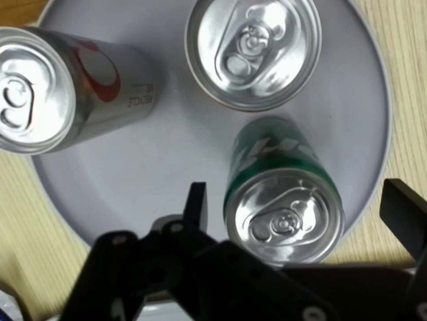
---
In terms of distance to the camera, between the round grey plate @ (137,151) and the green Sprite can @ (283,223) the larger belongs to the round grey plate.
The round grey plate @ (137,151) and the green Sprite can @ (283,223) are 14.8 centimeters apart.
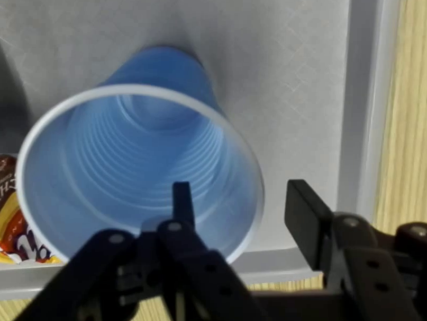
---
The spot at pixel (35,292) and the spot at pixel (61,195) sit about 19.3 centimeters from each other.
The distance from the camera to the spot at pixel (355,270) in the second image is 9.5 centimeters.
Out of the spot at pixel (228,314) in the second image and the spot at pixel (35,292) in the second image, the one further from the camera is the spot at pixel (35,292) in the second image.
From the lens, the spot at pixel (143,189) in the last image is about 20.5 centimeters away.
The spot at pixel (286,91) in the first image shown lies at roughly 13.4 centimeters from the camera.
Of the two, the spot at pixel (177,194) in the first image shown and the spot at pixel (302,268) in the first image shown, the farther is the spot at pixel (177,194) in the first image shown.
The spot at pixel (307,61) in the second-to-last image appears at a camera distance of 12.8 centimeters.
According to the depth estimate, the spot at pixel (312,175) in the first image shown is 14.0 centimeters from the camera.
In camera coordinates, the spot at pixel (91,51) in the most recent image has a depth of 23.1 centimeters.
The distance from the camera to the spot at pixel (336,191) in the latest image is 28.7 centimeters.
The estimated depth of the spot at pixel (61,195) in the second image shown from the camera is 16.4 centimeters.
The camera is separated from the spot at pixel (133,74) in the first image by 19.6 centimeters.
